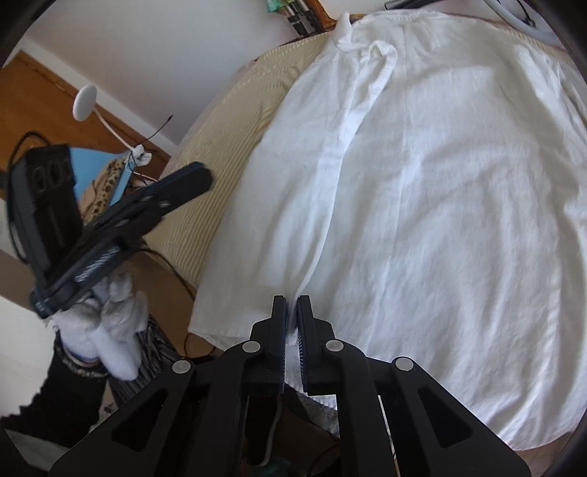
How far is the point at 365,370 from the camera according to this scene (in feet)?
0.20

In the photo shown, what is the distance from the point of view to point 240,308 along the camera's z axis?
141mm

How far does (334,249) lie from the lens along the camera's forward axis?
0.428 ft

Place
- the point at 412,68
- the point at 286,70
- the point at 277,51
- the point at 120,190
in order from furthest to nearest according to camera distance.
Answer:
the point at 120,190 → the point at 277,51 → the point at 286,70 → the point at 412,68

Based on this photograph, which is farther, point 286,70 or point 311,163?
point 286,70

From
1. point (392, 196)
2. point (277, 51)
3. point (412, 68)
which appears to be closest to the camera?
point (392, 196)

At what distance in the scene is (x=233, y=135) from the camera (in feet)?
0.91

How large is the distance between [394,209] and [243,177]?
11.9 centimetres

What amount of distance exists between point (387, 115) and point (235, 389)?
192 mm

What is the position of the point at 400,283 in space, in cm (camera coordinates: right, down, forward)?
(5.5, 2.0, 10.2)

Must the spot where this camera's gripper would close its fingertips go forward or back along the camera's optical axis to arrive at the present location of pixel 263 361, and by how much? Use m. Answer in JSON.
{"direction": "back", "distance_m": 0.056}

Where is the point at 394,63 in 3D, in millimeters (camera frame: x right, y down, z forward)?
(110, -190, 161)

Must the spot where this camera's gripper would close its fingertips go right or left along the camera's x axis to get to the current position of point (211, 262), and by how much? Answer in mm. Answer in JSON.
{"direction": "left", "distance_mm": 64}

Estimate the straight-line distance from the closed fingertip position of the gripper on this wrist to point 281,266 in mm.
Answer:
24

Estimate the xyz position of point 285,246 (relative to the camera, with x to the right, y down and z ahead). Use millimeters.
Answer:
(-3, 2, 138)

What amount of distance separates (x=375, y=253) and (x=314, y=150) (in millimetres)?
85

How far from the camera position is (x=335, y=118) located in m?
0.16

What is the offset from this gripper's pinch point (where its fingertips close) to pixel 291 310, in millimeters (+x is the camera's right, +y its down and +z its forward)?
(-1, 1, -8)

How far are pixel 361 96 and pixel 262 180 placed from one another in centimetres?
11.7

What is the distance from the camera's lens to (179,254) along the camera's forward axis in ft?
0.77

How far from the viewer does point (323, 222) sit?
0.447ft

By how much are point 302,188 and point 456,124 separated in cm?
12.4

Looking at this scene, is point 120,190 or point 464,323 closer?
point 464,323

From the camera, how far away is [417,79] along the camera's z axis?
5.46 inches

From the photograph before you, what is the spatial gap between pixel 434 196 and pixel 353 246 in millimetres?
57

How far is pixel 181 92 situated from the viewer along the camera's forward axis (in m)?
0.73

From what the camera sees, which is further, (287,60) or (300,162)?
(287,60)
